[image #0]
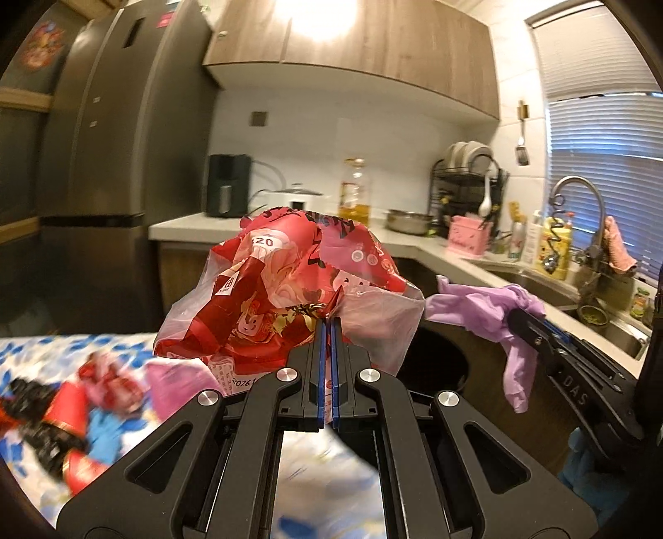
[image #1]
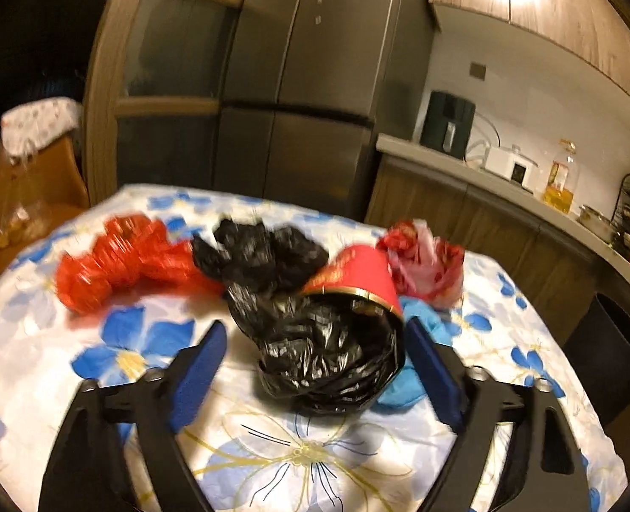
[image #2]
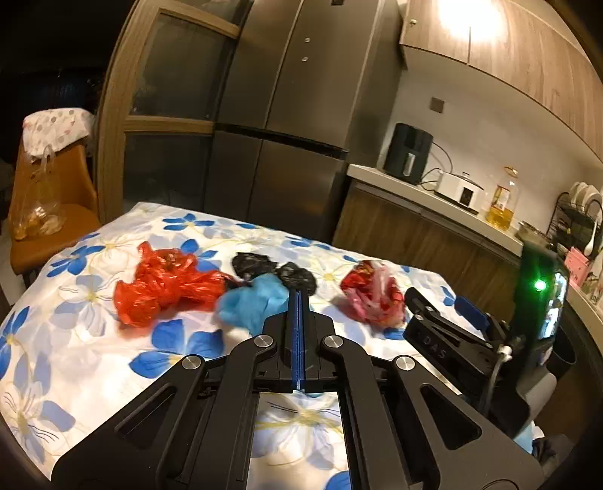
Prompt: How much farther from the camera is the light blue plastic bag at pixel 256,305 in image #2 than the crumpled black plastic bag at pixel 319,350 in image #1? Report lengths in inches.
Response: 1.2 inches

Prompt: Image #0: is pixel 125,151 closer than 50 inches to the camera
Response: Yes

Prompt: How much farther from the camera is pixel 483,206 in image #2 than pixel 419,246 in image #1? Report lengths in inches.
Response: 32.5 inches

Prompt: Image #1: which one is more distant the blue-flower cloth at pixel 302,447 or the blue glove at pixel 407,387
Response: The blue glove

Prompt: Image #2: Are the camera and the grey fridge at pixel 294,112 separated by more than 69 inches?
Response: No

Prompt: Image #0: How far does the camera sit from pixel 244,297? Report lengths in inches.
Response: 4.2 inches

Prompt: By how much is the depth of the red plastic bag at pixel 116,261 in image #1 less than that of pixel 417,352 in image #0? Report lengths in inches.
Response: 12.4 inches

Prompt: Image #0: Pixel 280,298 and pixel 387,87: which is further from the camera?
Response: Pixel 387,87

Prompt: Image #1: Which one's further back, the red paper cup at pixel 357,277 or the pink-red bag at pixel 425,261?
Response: The pink-red bag

